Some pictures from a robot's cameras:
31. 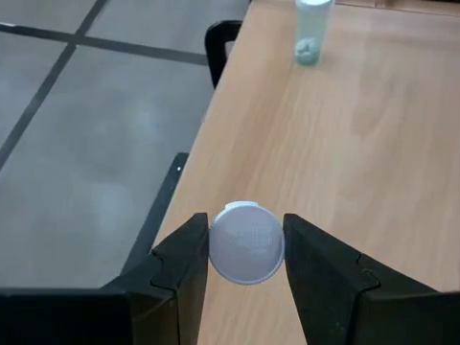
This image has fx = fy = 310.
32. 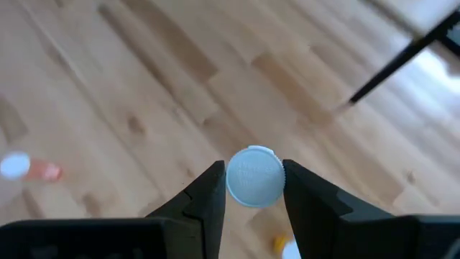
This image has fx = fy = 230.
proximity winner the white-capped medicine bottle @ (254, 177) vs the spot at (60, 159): the white-capped medicine bottle @ (254, 177)
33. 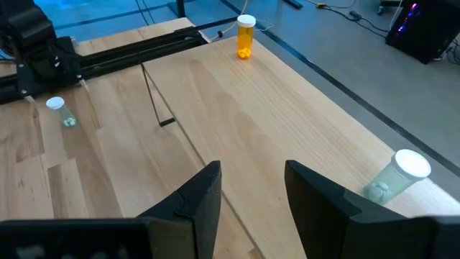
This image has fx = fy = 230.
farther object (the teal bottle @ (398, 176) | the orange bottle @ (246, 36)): the orange bottle
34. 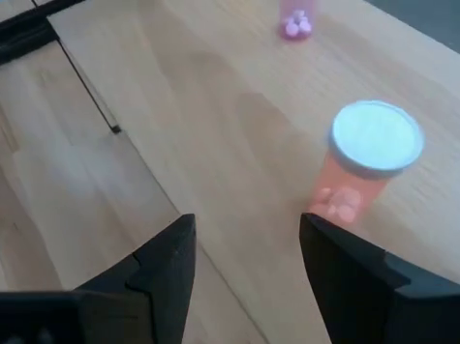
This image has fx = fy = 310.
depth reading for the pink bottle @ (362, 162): 9 cm
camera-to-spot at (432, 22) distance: 169 cm
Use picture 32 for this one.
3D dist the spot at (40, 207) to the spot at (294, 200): 35 cm
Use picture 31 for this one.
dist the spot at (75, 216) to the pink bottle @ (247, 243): 142 cm
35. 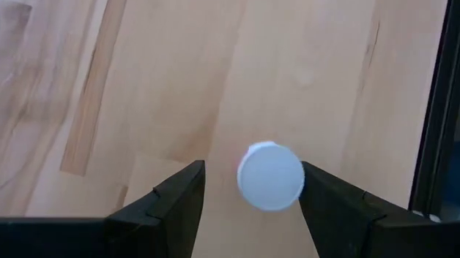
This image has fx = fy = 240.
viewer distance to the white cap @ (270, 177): 9 cm
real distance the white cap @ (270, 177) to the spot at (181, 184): 3 cm
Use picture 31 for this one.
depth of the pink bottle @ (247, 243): 10 cm
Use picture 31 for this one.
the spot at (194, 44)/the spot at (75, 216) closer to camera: the spot at (75, 216)
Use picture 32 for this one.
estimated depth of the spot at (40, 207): 30 cm
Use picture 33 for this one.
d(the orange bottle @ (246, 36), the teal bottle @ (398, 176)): 27 cm
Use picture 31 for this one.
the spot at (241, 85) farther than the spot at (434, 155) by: 4 cm
